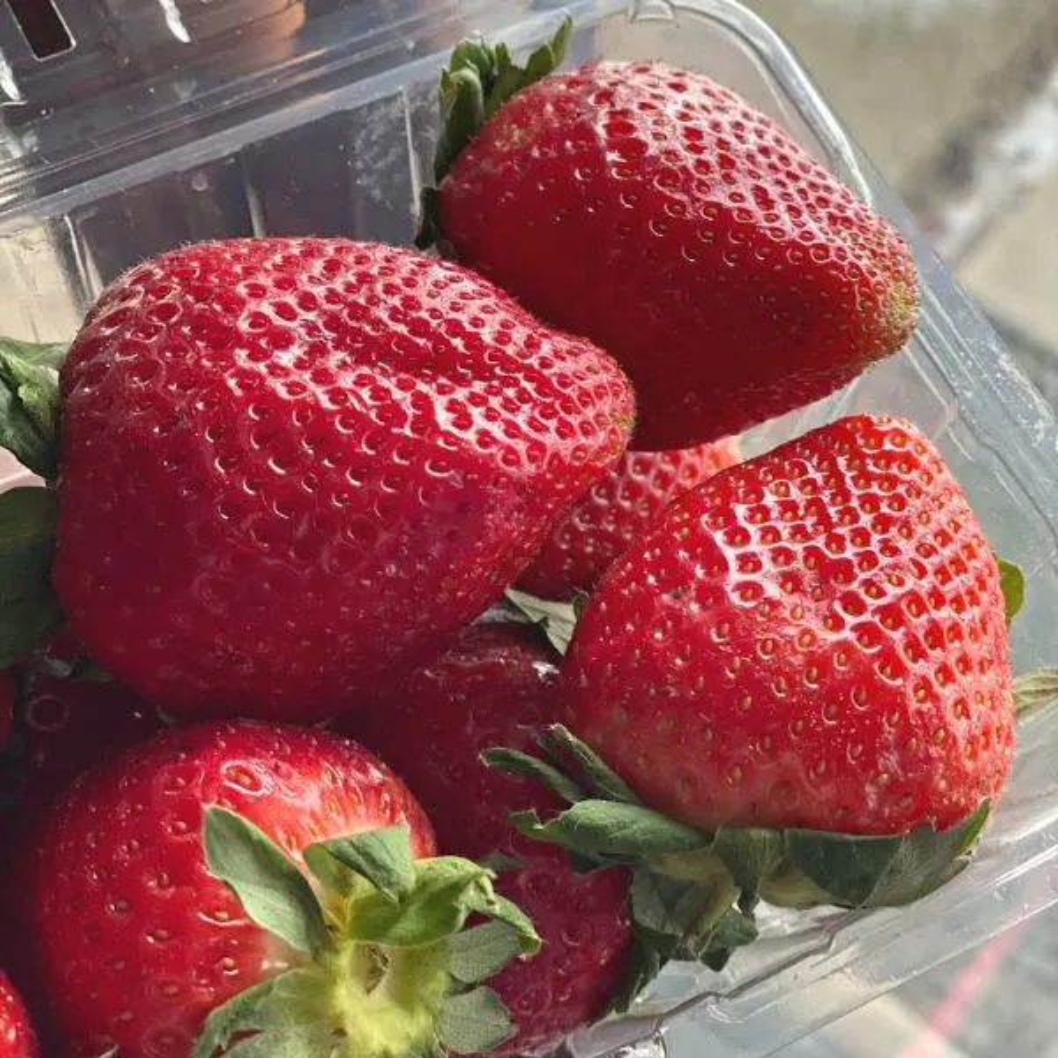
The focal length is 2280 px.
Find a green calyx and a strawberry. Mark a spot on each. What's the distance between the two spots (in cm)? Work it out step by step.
Green calyx: pixel (720, 863), depth ≈ 20.0 cm
Strawberry: pixel (790, 690), depth ≈ 19.6 cm
Offset across the image ≈ 1.7 cm
Depth offset = 20.0 - 19.6 = 0.4 cm
Distance = sqrt(offset across the image^2 + depth offset^2) = sqrt(1.7^2 + 0.4^2) = 1.7 cm
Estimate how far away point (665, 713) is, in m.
0.198
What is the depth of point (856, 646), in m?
0.197
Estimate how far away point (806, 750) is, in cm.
19.5
